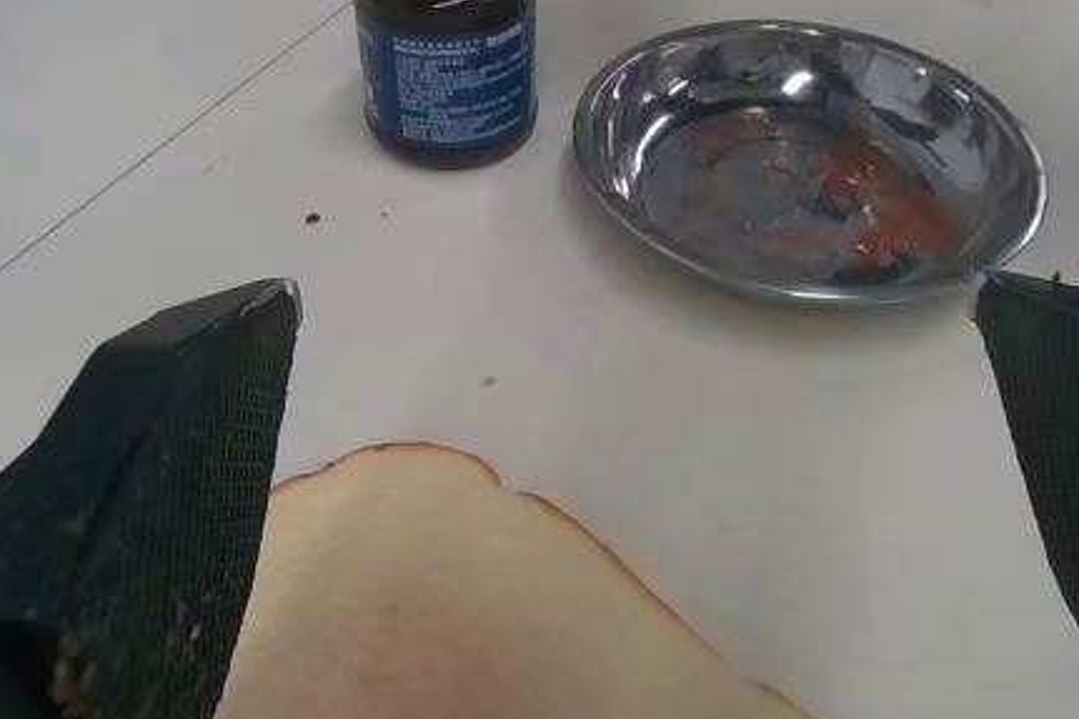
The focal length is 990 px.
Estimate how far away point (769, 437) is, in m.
0.242
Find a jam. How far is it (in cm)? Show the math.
Pixel: (444, 8)
Edges: (356, 20), (531, 20)
Size in pixels = 531 - 356 = 175 px
True size ≈ 5.2 cm
Depth = focal length · true size / size in pixels = 990 · 5.2 / 175 = 29.4 cm
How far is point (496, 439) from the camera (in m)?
0.240
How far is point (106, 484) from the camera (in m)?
0.062
